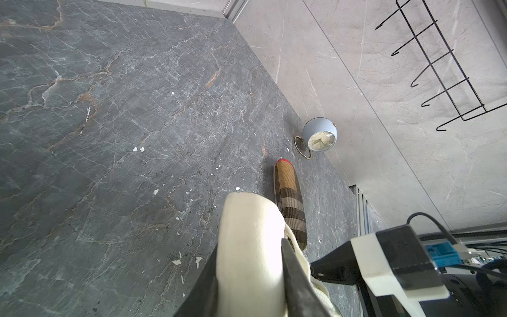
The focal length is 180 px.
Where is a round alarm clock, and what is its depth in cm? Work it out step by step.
Position in the image: (319, 138)
Edge pixels: (303, 127), (329, 148)
Apparent size = √((329 − 303)² + (148 − 127)²) = 33 px
Real size ≈ 8.9 cm
Distance from the camera = focal length × real size ÷ apparent size = 180 × 8.9 ÷ 33 = 48.5 cm
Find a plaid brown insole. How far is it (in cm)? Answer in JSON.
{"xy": [287, 190], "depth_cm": 31.8}
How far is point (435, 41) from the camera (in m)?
0.43
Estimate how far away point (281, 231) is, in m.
0.09
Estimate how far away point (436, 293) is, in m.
0.12
